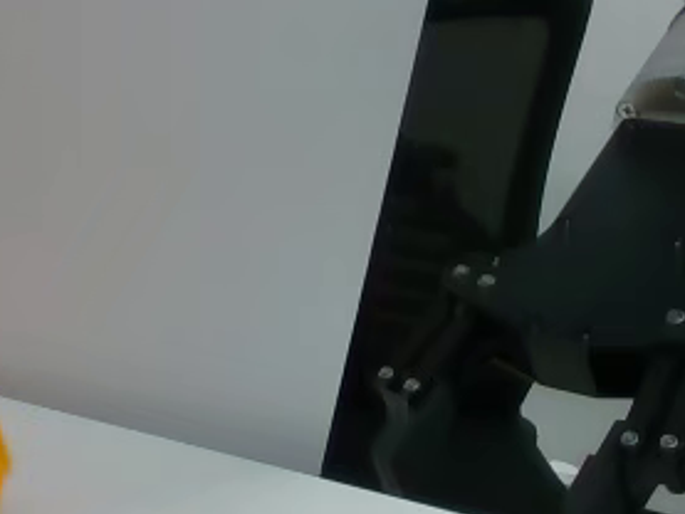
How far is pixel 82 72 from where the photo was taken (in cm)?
81.5

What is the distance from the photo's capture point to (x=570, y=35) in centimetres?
185.0

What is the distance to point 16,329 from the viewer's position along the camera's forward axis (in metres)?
0.852

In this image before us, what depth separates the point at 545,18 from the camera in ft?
6.021

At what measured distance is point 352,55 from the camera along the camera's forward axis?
2.639 ft

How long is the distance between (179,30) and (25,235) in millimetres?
144

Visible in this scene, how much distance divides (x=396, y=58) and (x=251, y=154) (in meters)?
0.095

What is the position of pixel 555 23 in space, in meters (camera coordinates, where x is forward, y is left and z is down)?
(1.838, -0.258, -0.284)

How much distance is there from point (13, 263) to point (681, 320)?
47.6 cm

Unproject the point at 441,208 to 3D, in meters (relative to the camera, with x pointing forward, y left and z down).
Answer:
(1.869, -0.123, -0.060)

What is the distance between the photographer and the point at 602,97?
7.722ft

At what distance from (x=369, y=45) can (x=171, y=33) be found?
0.106 metres

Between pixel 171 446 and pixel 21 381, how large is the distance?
0.374 ft

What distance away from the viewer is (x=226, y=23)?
805 millimetres

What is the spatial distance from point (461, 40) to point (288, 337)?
1.067m

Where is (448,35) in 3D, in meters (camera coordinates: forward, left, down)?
(1.847, -0.130, -0.271)

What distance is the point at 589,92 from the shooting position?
2.354 m

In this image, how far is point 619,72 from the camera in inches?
93.04
